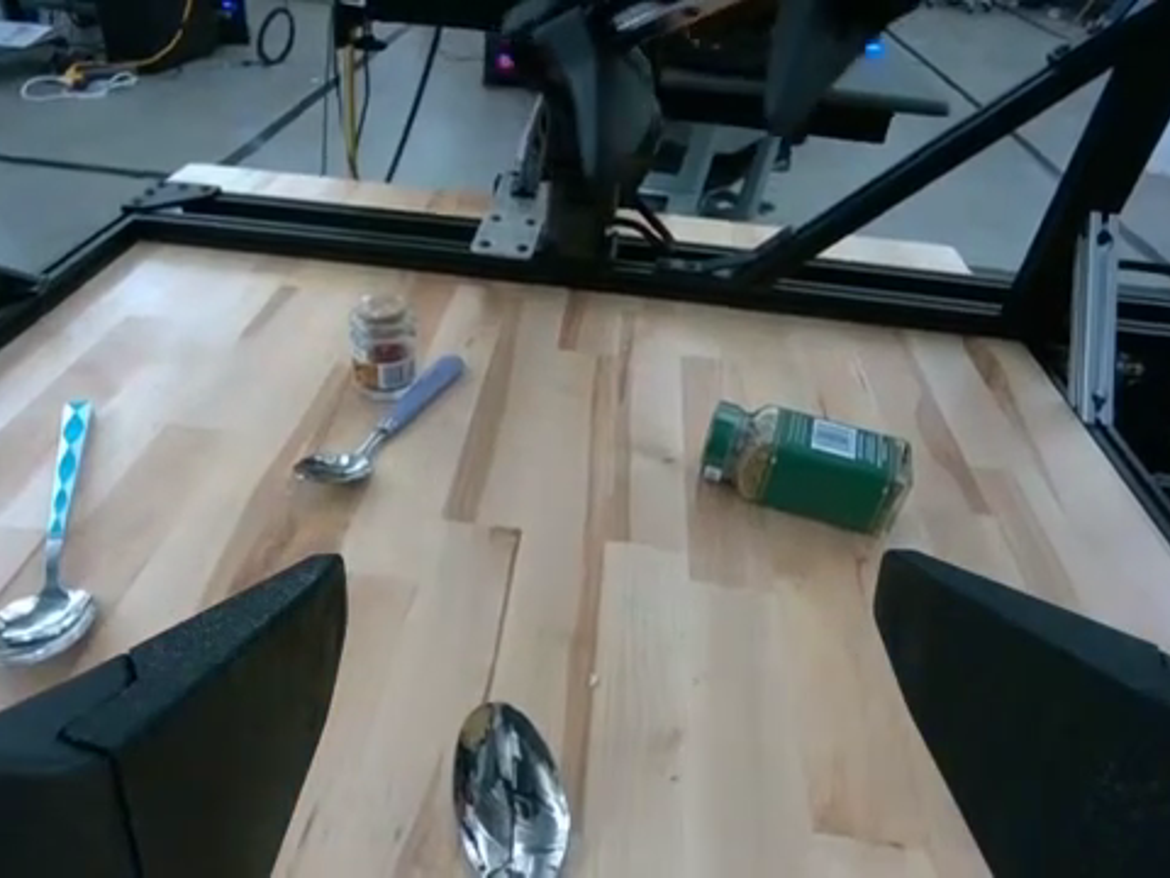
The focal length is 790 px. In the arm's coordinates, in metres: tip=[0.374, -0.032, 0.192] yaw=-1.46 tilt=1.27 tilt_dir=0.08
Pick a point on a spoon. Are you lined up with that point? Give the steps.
Spoon: pixel (510, 796)
Going straight down, the gripper lands: below the picture
Error right in the picture ≈ -0.008 m
Error up in the picture ≈ 0.071 m
Picture right, in the arm's axes = (cos(yaw), sin(yaw)) = (cos(-1.46), sin(-1.46)) = (0.111, -0.994)
Picture up, in the arm's axes = (-sin(yaw), cos(yaw)) = (0.994, 0.111)
Move = error right × picture right + error up × picture up = -0.008 × (0.111, -0.994) + 0.071 × (0.994, 0.111) = (0.070, 0.016) m
New position = tip + move = (0.374, -0.032) + (0.070, 0.016) = (0.444, -0.016) m
Distance to move = √(0.070² + 0.016²) = 0.072 m
Lined up (within 0.02 m)? 0.072 ≥ 0.02, so no
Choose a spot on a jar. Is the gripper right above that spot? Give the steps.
Jar: pixel (383, 340)
Going straight down, the gripper lands: below the picture
Error right in the picture ≈ -0.094 m
Error up in the picture ≈ 0.347 m
Picture right, in the arm's axes = (cos(yaw), sin(yaw)) = (cos(-1.46), sin(-1.46)) = (0.111, -0.994)
Picture up, in the arm's axes = (-sin(yaw), cos(yaw)) = (0.994, 0.111)
Move = error right × picture right + error up × picture up = -0.094 × (0.111, -0.994) + 0.347 × (0.994, 0.111) = (0.334, 0.132) m
New position = tip + move = (0.374, -0.032) + (0.334, 0.132) = (0.708, 0.100) m
Distance to move = √(0.334² + 0.132²) = 0.359 m
Lined up (within 0.02 m)? 0.359 ≥ 0.02, so no
